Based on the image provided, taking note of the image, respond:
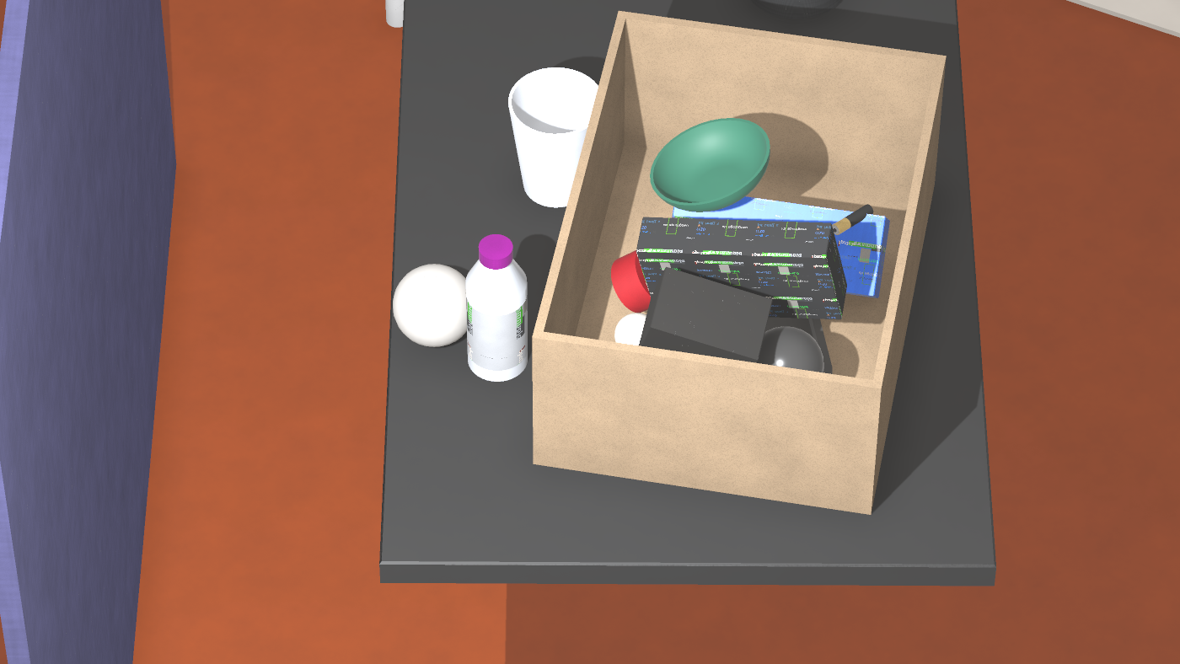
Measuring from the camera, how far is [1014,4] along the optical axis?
5.545 m

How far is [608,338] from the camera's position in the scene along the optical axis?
159.58 inches

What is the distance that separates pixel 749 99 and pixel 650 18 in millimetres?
126

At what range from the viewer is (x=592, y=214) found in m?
4.050

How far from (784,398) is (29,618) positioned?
0.703 metres

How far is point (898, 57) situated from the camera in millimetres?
4056

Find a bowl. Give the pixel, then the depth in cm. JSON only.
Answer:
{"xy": [711, 164], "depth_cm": 404.5}

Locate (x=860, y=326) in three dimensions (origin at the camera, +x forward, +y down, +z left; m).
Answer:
(4.064, -0.005, -0.244)

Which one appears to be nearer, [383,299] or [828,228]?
[828,228]

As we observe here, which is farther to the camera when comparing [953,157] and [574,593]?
[574,593]

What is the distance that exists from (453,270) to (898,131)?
436mm

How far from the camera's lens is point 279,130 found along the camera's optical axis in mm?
5401

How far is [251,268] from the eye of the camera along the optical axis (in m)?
5.255

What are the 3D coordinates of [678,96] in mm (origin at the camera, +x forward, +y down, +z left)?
(4148, -217, -82)

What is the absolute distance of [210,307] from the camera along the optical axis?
5.214 m

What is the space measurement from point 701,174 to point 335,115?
1.440m

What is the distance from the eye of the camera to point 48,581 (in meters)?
4.112

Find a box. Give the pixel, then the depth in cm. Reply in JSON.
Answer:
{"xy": [705, 318], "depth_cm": 387.9}

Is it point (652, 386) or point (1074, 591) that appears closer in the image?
point (652, 386)
